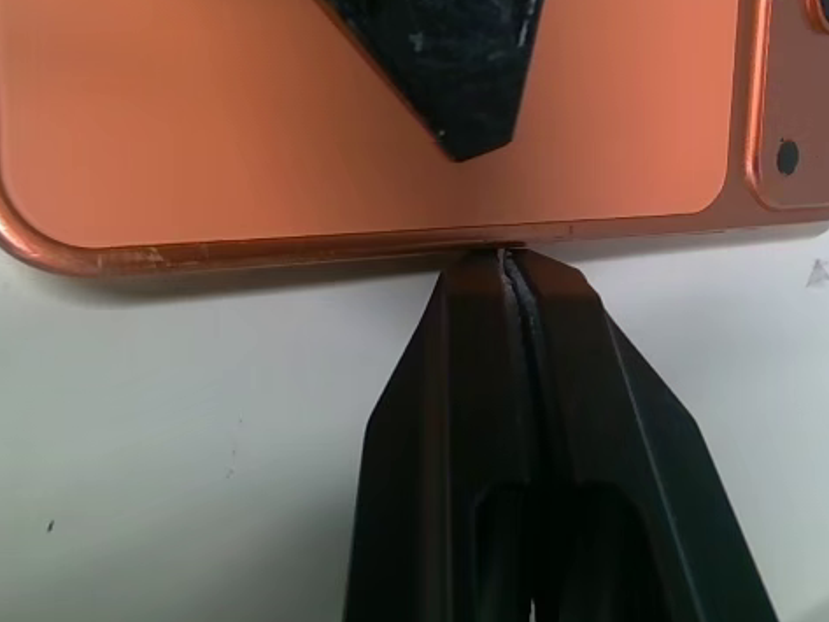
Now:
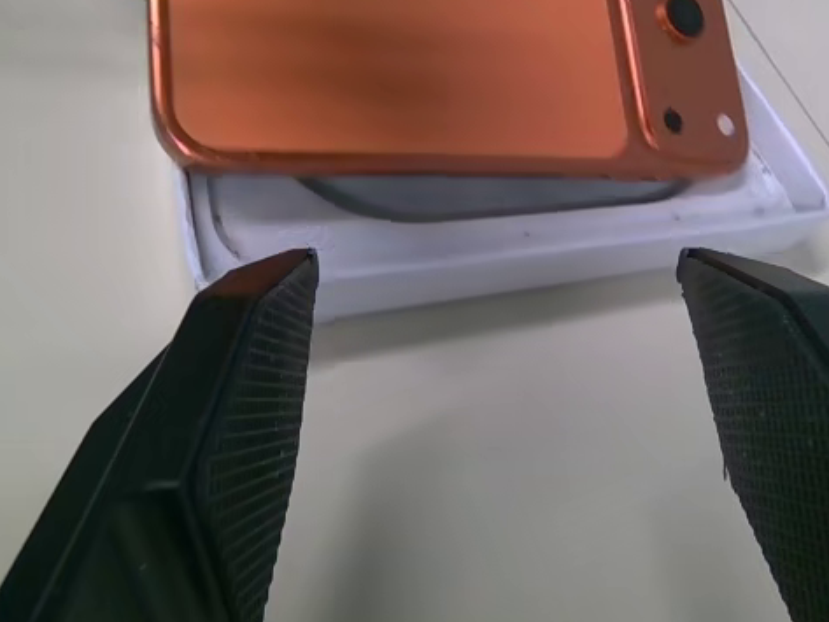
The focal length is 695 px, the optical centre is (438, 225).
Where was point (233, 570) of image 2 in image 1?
on the gripper
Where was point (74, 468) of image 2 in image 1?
on the gripper
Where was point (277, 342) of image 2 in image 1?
on the gripper
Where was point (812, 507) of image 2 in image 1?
on the gripper
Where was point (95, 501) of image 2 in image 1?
on the gripper
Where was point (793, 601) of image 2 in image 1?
on the gripper
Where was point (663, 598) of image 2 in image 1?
out of view
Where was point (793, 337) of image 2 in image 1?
on the gripper
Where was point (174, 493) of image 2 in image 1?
on the gripper
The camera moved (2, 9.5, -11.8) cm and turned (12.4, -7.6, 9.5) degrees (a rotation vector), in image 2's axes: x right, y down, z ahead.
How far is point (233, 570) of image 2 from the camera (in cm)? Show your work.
Match in image 1: it moves with the camera, so can't triangulate
Depth ≈ 6.4 cm
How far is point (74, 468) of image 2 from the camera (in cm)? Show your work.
Match in image 1: it moves with the camera, so can't triangulate
Depth ≈ 6.0 cm
